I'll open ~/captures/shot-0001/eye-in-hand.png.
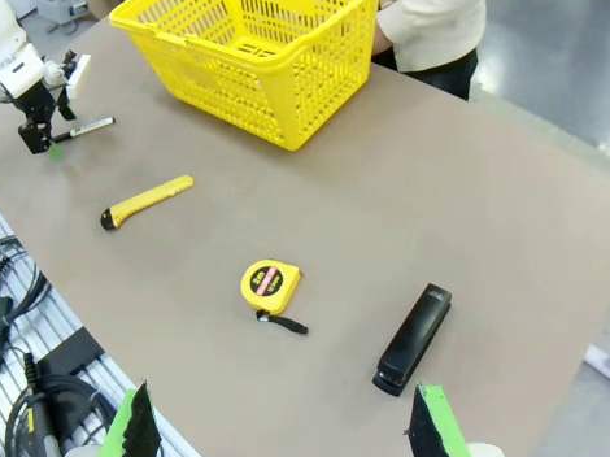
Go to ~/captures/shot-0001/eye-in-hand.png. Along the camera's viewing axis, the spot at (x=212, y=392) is 19 inches out.
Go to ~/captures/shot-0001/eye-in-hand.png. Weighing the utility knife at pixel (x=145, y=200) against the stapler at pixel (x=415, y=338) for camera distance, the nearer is the stapler.
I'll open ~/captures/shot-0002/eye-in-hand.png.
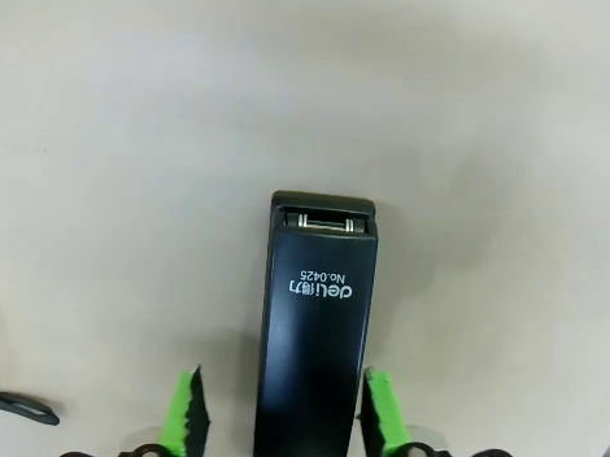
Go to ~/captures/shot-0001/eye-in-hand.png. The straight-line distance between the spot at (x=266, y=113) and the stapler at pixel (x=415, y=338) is 13 inches.
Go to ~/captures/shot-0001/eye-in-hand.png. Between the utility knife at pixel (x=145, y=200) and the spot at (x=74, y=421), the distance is 14 inches.
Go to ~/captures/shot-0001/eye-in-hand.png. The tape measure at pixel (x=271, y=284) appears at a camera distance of 21 inches.
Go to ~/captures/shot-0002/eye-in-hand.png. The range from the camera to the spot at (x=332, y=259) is 5 inches.
